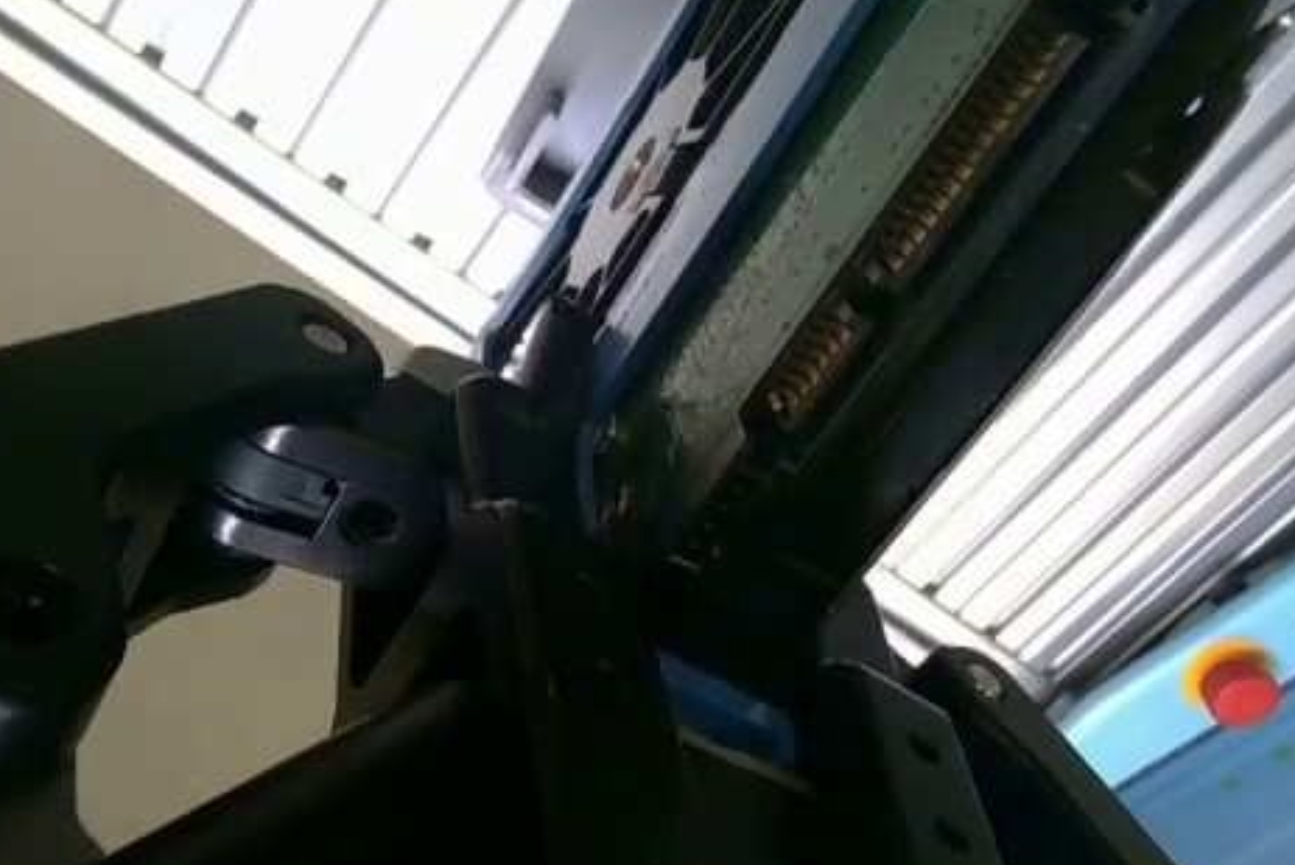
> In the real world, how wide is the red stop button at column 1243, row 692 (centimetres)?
Roughly 3.0 cm.
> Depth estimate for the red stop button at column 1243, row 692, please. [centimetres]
45.8 cm or so.
